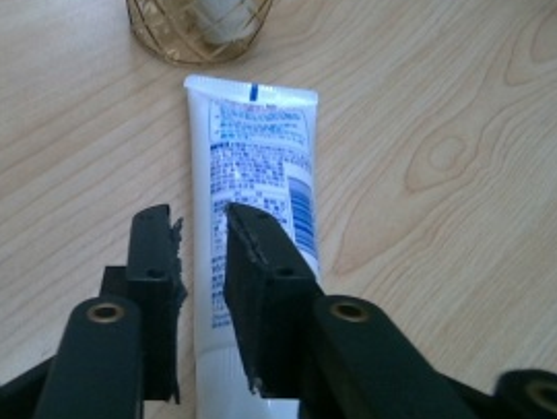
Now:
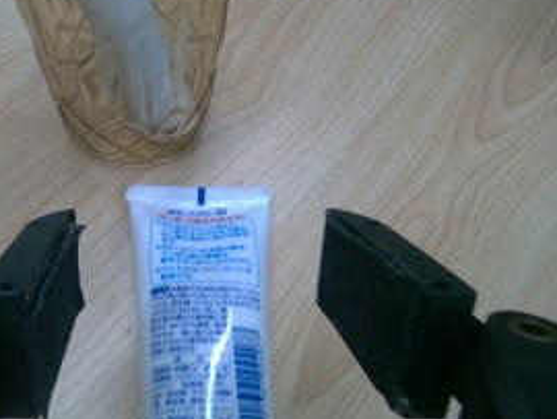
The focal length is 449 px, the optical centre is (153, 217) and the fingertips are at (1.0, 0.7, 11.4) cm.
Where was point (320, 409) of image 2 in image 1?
[357, 281]
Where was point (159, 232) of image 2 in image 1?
[217, 108]
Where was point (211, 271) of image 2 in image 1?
[267, 138]
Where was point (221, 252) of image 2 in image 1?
[275, 127]
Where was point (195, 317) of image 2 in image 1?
[253, 165]
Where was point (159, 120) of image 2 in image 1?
[225, 11]
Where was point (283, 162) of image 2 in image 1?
[328, 80]
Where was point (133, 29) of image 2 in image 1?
out of view
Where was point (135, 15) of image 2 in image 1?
out of view
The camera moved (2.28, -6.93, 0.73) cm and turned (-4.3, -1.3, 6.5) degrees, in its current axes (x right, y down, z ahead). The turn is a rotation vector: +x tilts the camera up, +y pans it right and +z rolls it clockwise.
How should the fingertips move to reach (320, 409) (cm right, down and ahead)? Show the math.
In image 1: (357, 281)
Lens distortion: small
Corrected for the turn = (357, 281) rotated by (4.3, 1.3, -6.5) degrees = (372, 223)
Disparity in y = 223 − 409 = -186 px
Pixels from centre = 223 − 217 = 6 px
Depth = (focal length × move down − pixels from centre × move ahead) / disparity = (449 × (-6.93) − 6 × 0.73) / (-186) = (-3111.57 − 4.38) / (-186) = -3115.95 / (-186) = 16.8 cm
Right of the camera = (x − centre x) × depth / focal length = (320 − 153) × 16.8 / 449 = 6.2 cm
Down from the camera = (y − centre y) × depth / focal length = (409 − 217) × 16.8 / 449 = 7.2 cm
From the fingertips = (right, down, depth) − fingertips = (6.2, 7.2, 16.8) − (1.0, 0.7, 11.4) = (5.2, 6.5, 5.4) cm
Between the fingers? no
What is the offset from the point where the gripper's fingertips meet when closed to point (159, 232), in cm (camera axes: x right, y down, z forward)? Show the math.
In image 1: (217, 108)
Lens distortion: small
Corrected for the turn = (217, 108) rotated by (4.3, 1.3, -6.5) degrees = (214, 64)
Disparity in y = 64 − 232 = -168 px
Pixels from centre = 64 − 217 = -153 px
Depth = (focal length × move down − pixels from centre × move ahead) / disparity = (449 × (-6.93) − (-153) × 0.73) / (-168) = (-3111.57 − (-111.69)) / (-168) = -2999.88 / (-168) = 17.9 cm
Right of the camera = (x − centre x) × depth / focal length = (159 − 153) × 17.9 / 449 = 0.2 cm
Down from the camera = (y − centre y) × depth / focal length = (232 − 217) × 17.9 / 449 = 0.6 cm
From the fingertips = (right, down, depth) − fingertips = (0.2, 0.6, 17.9) − (1.0, 0.7, 11.4) = (-0.8, -0.1, 6.5) cm
Between the fingers? no
